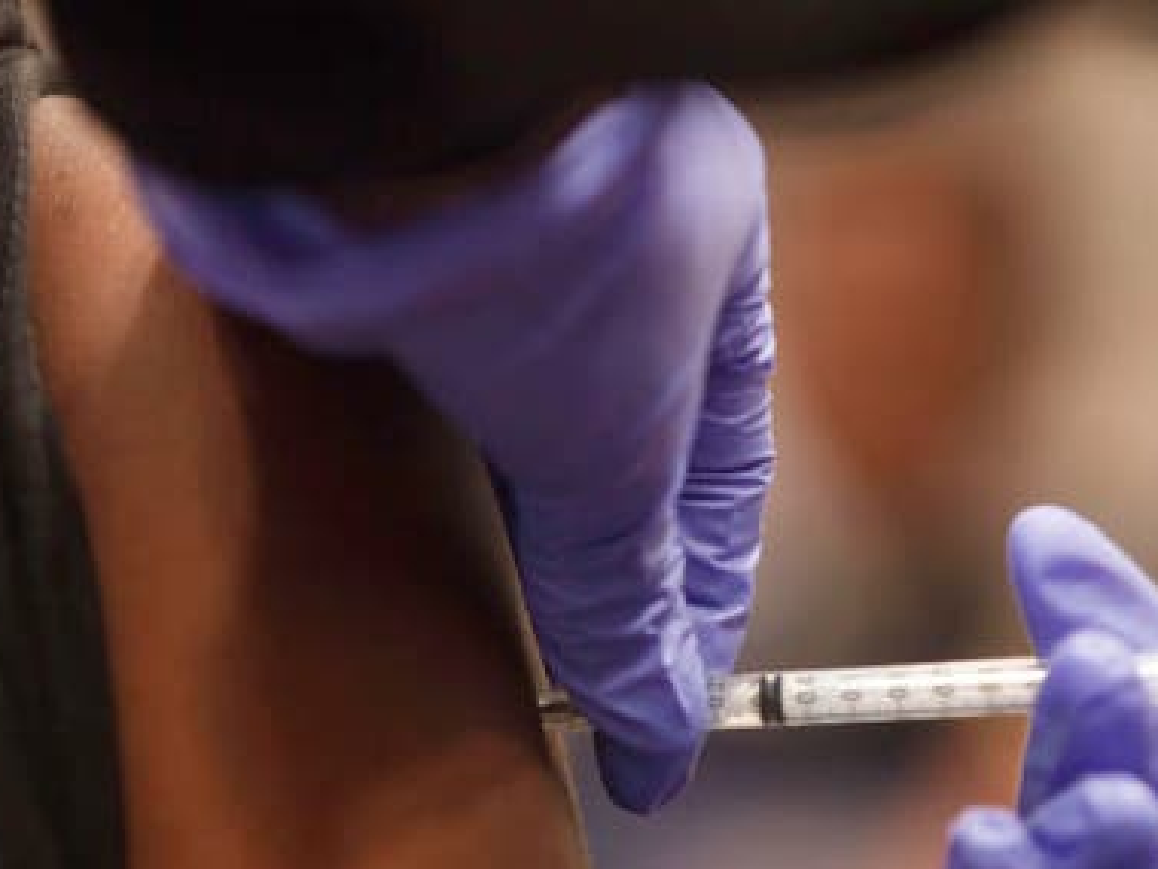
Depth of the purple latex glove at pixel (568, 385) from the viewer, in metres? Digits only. 0.379
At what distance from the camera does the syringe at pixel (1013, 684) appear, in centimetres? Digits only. 45.7
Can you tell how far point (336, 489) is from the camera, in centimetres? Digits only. 41.4
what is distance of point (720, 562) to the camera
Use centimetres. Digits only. 47.9
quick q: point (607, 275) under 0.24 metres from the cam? no
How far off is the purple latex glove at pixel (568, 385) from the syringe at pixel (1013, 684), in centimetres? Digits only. 11.0
